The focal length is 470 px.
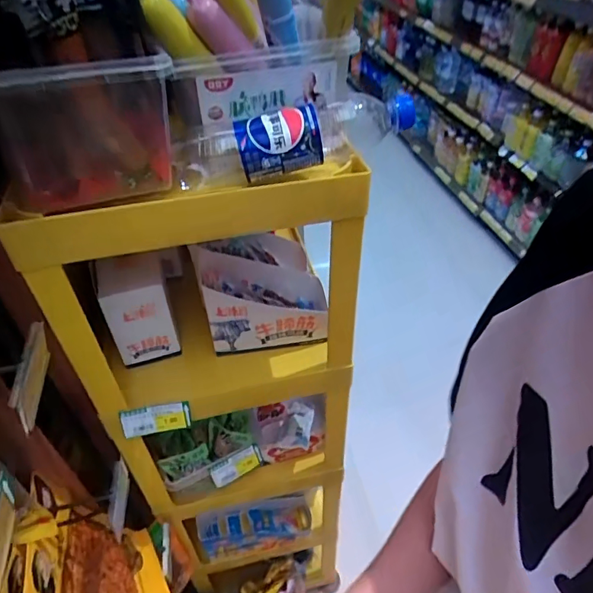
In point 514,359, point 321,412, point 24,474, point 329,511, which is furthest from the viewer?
point 329,511

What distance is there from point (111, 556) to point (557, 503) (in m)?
0.635

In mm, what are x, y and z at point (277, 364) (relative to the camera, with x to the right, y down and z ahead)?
(-29, 103, 705)

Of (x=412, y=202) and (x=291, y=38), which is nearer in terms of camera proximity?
(x=291, y=38)

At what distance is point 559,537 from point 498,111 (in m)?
2.431

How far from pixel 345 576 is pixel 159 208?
1052 mm

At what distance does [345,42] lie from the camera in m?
0.449

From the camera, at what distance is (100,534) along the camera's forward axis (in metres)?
0.689

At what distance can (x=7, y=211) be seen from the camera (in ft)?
1.355

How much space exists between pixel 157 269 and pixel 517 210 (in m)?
2.077

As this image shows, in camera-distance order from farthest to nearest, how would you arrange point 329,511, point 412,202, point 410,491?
point 329,511, point 410,491, point 412,202

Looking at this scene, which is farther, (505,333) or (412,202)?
(412,202)

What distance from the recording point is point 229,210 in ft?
1.418

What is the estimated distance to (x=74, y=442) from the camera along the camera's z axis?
0.610 m

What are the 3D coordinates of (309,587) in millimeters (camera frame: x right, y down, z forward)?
(36, 810, 1298)

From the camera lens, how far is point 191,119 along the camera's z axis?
493 mm

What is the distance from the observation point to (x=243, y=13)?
1.263 ft

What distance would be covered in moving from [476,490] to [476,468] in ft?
0.054

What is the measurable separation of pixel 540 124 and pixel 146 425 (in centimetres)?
212.6

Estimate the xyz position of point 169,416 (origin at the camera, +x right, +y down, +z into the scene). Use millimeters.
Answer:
(-168, 158, 615)

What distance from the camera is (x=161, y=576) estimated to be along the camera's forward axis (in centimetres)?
72.1

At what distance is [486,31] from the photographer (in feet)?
7.456
